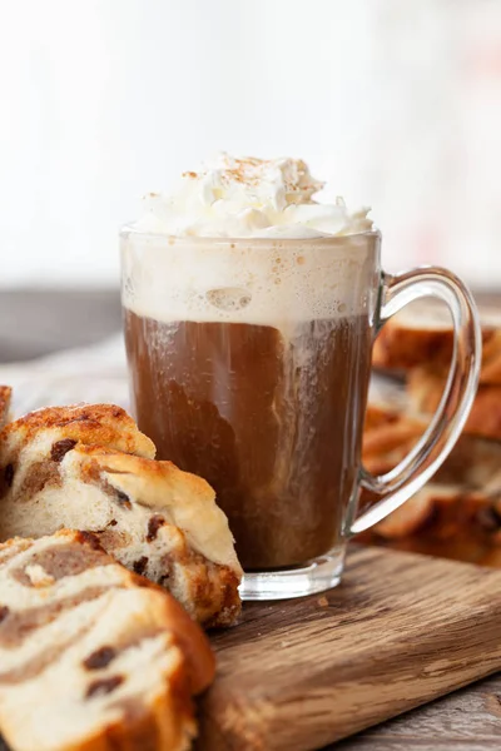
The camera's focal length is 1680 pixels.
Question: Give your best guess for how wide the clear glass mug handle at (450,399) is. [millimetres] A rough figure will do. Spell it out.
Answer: thirty-eight millimetres

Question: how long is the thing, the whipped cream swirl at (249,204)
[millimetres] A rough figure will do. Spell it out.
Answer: sixty-seven millimetres

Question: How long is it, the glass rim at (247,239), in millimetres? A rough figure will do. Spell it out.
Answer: eighty-one millimetres

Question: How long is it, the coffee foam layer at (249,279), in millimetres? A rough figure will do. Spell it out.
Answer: seventy-five millimetres

